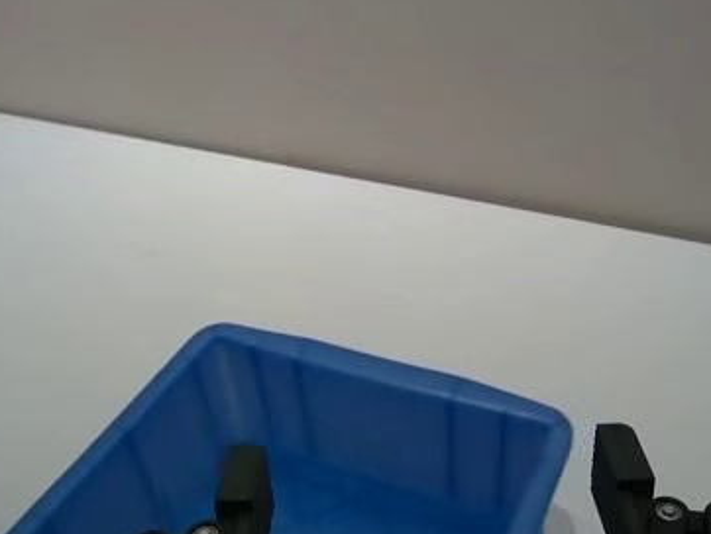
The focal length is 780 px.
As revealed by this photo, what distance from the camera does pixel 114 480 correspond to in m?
0.316

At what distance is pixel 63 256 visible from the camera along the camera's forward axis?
0.557 m

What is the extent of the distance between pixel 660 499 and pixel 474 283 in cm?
34.7

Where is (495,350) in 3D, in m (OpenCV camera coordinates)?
(0.081, 0.048, 0.442)

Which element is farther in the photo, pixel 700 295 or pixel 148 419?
pixel 700 295

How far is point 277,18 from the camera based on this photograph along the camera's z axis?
58.9cm

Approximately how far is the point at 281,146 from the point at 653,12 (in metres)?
0.316

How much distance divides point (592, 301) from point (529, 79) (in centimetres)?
16.5

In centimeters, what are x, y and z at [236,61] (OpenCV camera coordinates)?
(-9.5, -16.5, 62.7)

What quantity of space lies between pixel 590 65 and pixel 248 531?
1.432 feet

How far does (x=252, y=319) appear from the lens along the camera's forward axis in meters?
0.485

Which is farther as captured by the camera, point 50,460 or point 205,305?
point 205,305

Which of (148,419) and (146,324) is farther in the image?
(146,324)

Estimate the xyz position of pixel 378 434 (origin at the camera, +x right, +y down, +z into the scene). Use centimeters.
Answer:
(1.1, 7.5, 34.9)

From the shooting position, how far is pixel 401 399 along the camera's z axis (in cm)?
33.0

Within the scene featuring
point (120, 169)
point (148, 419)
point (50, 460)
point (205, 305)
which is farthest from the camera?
point (120, 169)

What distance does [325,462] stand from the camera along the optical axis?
0.377 meters

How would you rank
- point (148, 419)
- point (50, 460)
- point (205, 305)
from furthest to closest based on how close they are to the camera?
point (205, 305), point (50, 460), point (148, 419)

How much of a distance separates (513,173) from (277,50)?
0.206 m

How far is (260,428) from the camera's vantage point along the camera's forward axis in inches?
15.21

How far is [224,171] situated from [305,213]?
99 mm

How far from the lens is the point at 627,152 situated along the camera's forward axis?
1.724 feet

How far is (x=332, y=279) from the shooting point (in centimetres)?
50.9
